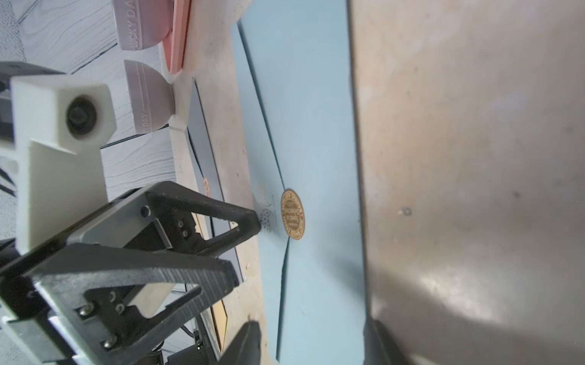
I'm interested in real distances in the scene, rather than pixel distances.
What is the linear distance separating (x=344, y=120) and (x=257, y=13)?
0.09 meters

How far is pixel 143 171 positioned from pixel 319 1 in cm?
67.7

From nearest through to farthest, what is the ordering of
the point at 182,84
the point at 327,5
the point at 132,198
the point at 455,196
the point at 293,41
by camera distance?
the point at 455,196 → the point at 327,5 → the point at 293,41 → the point at 132,198 → the point at 182,84

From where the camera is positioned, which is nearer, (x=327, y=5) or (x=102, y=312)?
(x=327, y=5)

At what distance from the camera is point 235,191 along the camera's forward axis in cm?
21.8

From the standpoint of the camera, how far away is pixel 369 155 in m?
0.08

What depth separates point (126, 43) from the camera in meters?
0.32

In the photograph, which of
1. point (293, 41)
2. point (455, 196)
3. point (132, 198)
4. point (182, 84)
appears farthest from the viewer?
point (182, 84)

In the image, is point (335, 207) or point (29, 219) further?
point (29, 219)

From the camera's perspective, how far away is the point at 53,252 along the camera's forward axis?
0.433ft

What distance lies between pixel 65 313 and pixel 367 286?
0.13 metres

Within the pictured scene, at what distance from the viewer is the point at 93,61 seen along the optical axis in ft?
1.86

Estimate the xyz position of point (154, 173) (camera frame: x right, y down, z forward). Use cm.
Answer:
(-33.7, -2.2, 66.4)

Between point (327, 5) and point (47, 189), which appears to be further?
point (47, 189)

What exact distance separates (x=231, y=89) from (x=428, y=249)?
16.9cm

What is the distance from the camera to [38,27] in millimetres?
531

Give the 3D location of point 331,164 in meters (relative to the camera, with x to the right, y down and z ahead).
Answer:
(0.015, -0.006, 0.099)

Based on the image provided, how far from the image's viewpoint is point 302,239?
0.417 feet

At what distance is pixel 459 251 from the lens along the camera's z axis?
6.0 cm

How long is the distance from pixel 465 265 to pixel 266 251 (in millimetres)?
132

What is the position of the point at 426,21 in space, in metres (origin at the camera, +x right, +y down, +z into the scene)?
(0.032, -0.036, 0.059)

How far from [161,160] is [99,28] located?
278 millimetres

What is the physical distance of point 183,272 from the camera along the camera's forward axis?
0.12 meters
